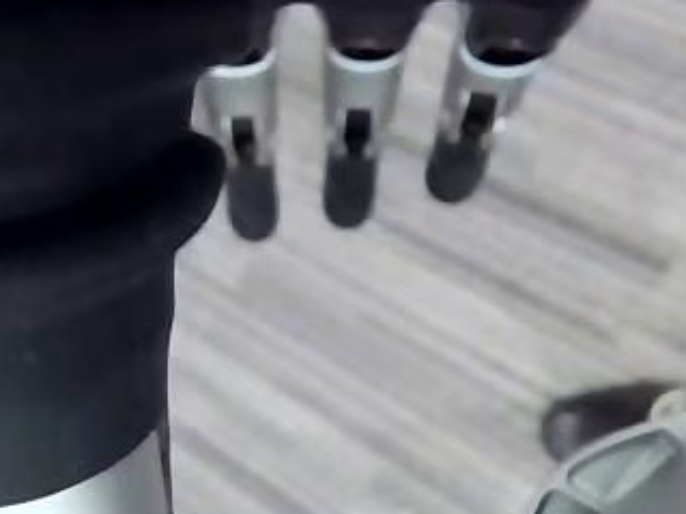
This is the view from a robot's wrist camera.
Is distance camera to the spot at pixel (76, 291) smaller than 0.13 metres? yes
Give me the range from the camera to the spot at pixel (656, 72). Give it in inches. approximately 22 inches
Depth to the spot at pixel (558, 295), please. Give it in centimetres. approximately 57 centimetres
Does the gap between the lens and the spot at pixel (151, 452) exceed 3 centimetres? yes
